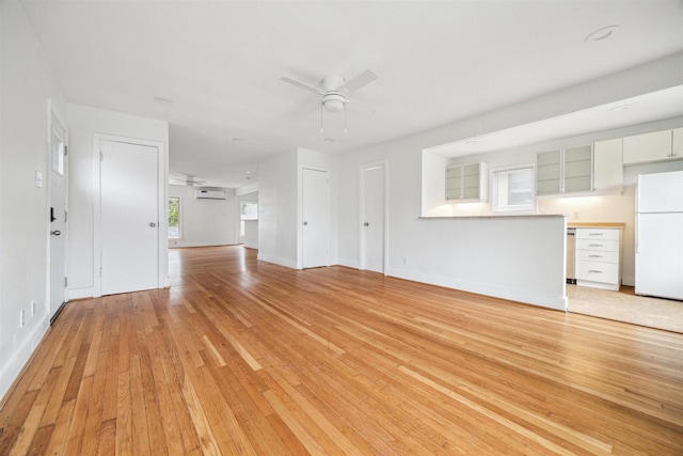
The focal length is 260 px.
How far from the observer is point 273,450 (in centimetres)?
116

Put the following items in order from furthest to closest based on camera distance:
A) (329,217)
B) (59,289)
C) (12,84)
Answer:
(329,217) > (59,289) > (12,84)

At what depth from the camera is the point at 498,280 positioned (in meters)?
3.58

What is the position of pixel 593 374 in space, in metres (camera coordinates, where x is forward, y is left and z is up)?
(1.76, -1.71, -0.99)

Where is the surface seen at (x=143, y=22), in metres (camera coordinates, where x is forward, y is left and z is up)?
(2.01, 1.53, 1.59)

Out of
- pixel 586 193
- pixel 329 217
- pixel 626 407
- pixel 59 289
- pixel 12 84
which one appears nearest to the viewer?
pixel 626 407

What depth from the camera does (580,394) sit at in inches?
61.1

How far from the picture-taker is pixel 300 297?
352 centimetres

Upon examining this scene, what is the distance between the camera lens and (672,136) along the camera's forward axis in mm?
3385

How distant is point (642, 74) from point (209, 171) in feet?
29.1

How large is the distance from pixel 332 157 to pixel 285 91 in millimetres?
3060

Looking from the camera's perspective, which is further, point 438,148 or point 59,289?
point 438,148

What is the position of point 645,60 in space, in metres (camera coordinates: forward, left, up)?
(2.44, -2.86, 1.58)

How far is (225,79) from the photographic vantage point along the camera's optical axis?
9.21 ft

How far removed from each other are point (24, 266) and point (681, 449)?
13.3 ft

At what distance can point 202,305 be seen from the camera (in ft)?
10.4

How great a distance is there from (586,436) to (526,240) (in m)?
2.58

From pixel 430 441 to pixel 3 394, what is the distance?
2393 mm

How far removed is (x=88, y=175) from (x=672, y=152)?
7763 millimetres

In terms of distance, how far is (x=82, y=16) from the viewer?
1.96 meters

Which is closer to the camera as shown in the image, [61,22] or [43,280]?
[61,22]

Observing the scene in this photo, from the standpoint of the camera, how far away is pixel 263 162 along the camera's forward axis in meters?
6.73
